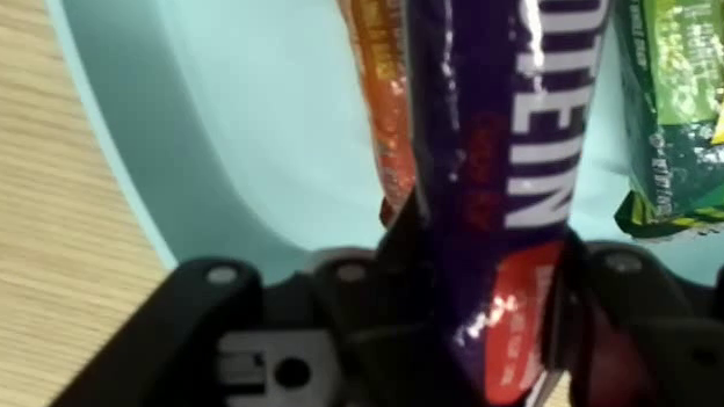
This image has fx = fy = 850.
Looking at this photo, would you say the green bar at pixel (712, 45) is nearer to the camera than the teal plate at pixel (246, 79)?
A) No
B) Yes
B
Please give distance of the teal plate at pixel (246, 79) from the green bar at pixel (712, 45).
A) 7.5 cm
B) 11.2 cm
B
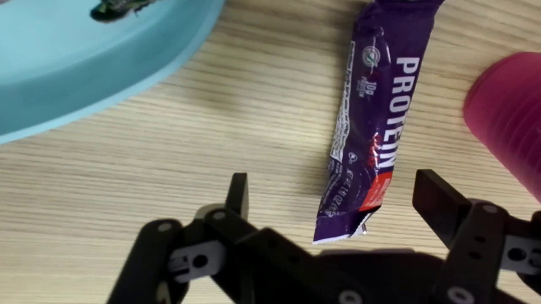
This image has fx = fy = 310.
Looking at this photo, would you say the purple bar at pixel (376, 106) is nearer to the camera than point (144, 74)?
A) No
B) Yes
A
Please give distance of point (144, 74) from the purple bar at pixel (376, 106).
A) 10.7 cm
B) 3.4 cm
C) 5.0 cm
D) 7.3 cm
A
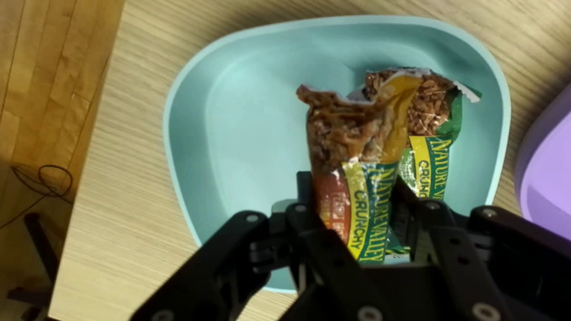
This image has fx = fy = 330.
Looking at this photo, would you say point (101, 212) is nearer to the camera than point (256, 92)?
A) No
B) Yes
A
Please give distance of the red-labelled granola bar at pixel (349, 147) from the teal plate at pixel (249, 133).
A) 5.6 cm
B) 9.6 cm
B
